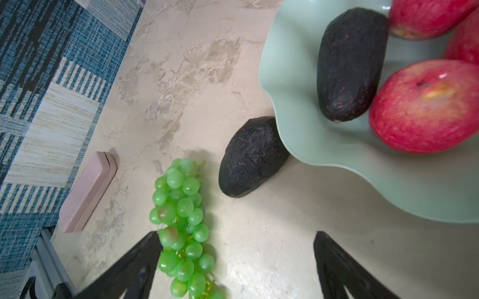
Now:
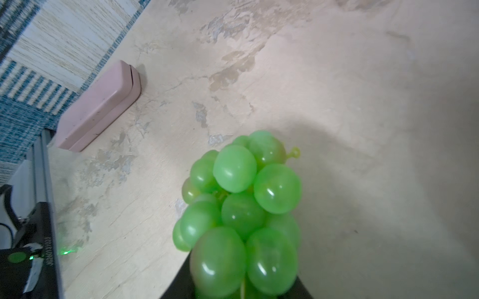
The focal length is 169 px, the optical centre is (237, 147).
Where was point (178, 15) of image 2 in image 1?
[129, 106]
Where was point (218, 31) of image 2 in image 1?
[156, 111]
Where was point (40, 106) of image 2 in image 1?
[35, 211]
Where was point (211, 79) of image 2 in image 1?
[159, 142]
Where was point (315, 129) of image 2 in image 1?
[214, 152]
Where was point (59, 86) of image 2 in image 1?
[49, 188]
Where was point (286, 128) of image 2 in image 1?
[202, 156]
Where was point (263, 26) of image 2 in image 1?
[179, 101]
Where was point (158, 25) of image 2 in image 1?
[117, 116]
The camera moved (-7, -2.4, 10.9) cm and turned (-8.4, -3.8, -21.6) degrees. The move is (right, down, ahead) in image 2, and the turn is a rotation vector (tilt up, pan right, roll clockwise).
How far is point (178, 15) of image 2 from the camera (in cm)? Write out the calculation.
Match in image 1: (129, 106)
Lens distortion: small, but non-square pixels can throw off triangulation
Depth ≈ 28.1 cm
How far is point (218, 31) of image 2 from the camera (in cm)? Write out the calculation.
Match in image 1: (156, 111)
Lens distortion: small, but non-square pixels can throw off triangulation
Depth ≈ 22.0 cm
